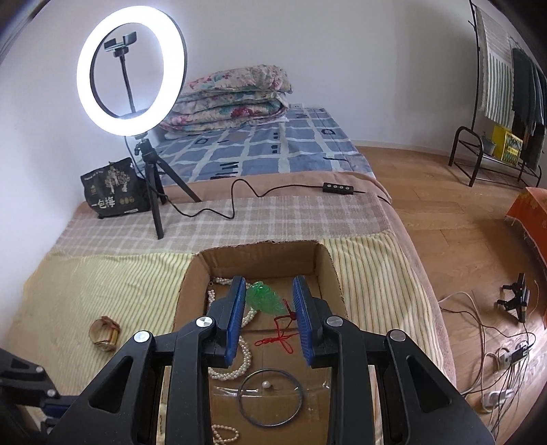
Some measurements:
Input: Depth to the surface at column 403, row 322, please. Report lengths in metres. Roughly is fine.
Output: It's roughly 0.21 m from the lens.
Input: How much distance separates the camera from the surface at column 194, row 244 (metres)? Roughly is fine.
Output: The depth is 0.37 m.
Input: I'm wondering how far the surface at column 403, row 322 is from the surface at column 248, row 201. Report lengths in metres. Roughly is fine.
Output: 0.37 m or so.
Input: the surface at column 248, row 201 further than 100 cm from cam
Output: No.
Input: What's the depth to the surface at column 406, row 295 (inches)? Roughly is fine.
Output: The depth is 9 in.
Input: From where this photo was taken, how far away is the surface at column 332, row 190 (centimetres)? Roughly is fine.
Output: Estimated at 44 cm.
